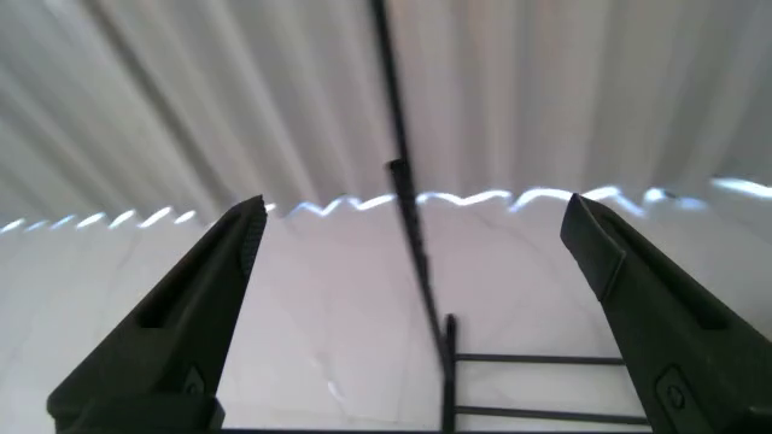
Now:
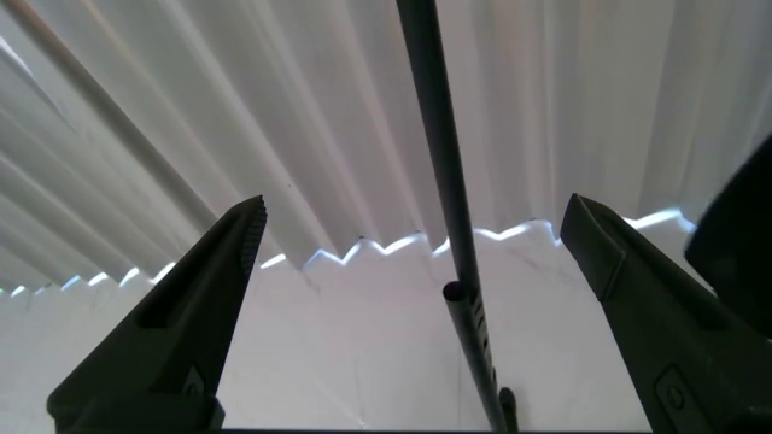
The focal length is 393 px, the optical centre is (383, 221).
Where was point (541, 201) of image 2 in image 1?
[496, 174]
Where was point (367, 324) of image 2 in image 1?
[340, 267]
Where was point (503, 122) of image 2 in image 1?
[469, 93]
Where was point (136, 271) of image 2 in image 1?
[129, 214]
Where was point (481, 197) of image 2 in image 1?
[449, 162]
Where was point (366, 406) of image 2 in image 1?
[333, 331]
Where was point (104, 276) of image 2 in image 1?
[97, 217]
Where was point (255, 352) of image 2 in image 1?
hidden
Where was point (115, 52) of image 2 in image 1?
[137, 0]
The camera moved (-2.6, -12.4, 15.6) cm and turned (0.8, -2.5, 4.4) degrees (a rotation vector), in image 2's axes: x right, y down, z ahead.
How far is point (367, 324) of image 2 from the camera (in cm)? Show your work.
Same point in image 1: (340, 267)
Lens distortion: small
With the camera's turn undone = (340, 267) rotated by (-0.8, 2.5, -4.4) degrees = (361, 275)
Disparity in y = 275 - 324 = -49 px
Pixels from centre = 275 - 221 = 54 px
Depth = (focal length * move down - pixels from centre * move ahead) / disparity = (393 * (-12.4) - 54 * 15.6) / (-49) = (-4873.2 - 842.4) / (-49) = -5715.6 / (-49) = 116.6 cm
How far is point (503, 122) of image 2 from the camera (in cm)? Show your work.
Same point in image 1: (469, 93)
Lens distortion: small
With the camera's turn undone = (469, 93) rotated by (-0.8, 2.5, -4.4) degrees = (477, 91)
Disparity in y = 91 - 122 = -31 px
Pixels from centre = 91 - 221 = -130 px
Depth = (focal length * move down - pixels from centre * move ahead) / disparity = (393 * (-12.4) - (-130) * 15.6) / (-31) = (-4873.2 - (-2028)) / (-31) = -2845.2 / (-31) = 91.8 cm
